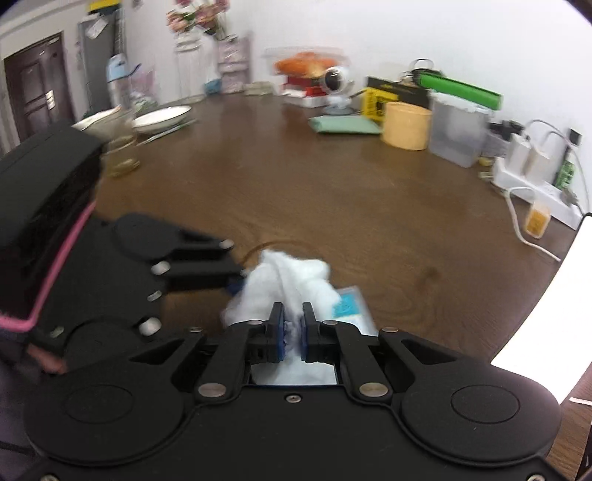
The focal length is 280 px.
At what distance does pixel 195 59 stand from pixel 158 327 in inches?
39.47

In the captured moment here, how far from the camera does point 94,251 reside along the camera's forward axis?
11.3 centimetres

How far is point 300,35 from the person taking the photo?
2.225ft

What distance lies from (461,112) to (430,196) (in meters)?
0.192

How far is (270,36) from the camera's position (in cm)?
75.3

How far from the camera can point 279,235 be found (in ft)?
0.893

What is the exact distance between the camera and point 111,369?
0.055 metres

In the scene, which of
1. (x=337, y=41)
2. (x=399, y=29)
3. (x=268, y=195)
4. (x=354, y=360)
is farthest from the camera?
(x=337, y=41)

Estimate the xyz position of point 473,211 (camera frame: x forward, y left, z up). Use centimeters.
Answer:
(30.9, -23.8, 5.2)

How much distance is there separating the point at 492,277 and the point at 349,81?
569 millimetres

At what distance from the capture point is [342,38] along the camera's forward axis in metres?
0.599

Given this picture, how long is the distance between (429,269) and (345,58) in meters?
0.680

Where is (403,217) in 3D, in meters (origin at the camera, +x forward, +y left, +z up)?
(0.297, -0.124, 0.038)

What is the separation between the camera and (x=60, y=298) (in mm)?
87

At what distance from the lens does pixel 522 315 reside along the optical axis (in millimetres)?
185

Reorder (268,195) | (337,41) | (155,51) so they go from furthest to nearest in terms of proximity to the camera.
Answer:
(155,51) → (337,41) → (268,195)

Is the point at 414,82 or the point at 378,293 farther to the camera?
the point at 414,82

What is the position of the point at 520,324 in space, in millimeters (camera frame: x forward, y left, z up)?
(179, -202, -66)

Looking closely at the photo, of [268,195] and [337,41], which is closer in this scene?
[268,195]

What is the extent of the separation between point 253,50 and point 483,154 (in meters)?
0.877

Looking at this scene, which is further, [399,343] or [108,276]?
[108,276]

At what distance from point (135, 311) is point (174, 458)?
0.288 feet

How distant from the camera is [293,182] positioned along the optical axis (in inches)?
13.94
